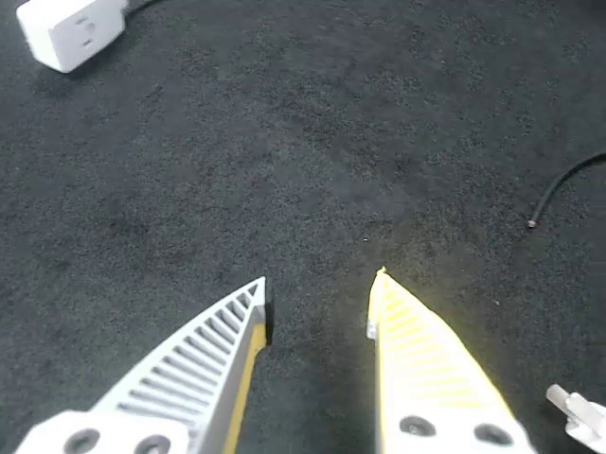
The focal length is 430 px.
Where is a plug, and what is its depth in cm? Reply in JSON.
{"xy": [578, 411], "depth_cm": 14.6}
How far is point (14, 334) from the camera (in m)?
0.160
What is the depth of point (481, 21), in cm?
26.0
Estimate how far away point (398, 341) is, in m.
0.102
